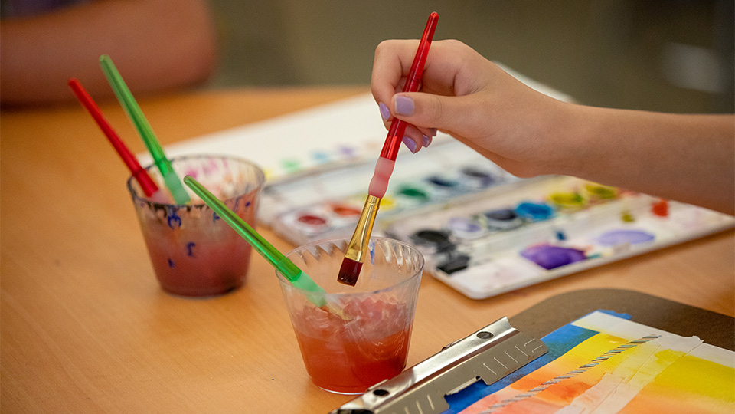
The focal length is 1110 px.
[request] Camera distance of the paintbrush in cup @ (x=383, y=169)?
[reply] Approximately 0.583 metres.
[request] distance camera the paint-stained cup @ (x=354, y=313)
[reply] Approximately 0.546 metres.
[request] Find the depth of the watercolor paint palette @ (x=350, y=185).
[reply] Approximately 0.795 metres.
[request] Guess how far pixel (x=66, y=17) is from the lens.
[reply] Approximately 1.020 metres.
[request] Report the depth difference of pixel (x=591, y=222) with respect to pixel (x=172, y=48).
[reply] Approximately -0.330 metres.
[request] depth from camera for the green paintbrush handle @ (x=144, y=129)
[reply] Approximately 0.653 metres.
